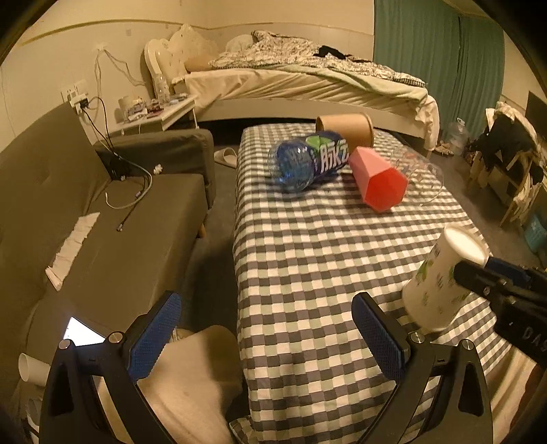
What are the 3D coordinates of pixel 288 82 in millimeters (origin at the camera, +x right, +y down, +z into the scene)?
(138, -942, 1061)

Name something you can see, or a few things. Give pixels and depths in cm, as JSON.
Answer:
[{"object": "bed", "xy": [308, 82], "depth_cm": 104.6}, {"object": "cup", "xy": [441, 280], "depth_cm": 11.6}, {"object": "grey sofa", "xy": [85, 222], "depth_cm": 54.0}]

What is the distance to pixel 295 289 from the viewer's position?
0.616 feet

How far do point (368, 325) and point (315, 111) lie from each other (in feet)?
4.555

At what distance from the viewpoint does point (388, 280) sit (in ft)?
0.616

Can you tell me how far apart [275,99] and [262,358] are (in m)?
1.365

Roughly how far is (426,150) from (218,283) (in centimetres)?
176.0

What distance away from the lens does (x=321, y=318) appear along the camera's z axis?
6.61 inches

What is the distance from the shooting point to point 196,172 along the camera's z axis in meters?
0.714

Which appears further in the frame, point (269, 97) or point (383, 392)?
point (269, 97)

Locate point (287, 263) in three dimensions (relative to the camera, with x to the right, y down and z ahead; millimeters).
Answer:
(21, 30, 207)

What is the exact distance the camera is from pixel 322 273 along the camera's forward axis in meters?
0.198

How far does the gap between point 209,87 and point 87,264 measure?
1250mm

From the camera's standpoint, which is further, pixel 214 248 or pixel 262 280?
pixel 214 248

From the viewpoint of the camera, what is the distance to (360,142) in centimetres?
29.7

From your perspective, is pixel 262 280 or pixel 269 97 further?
pixel 269 97

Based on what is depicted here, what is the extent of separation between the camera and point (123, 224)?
1.757 feet

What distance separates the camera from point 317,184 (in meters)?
0.290
